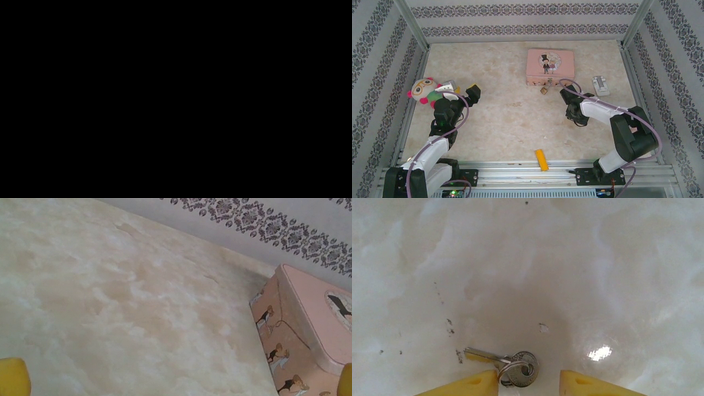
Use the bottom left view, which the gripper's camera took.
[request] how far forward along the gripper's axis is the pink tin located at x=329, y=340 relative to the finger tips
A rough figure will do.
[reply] 9 inches more.
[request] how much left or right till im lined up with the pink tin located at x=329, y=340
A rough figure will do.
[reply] 7 inches to the right, roughly.
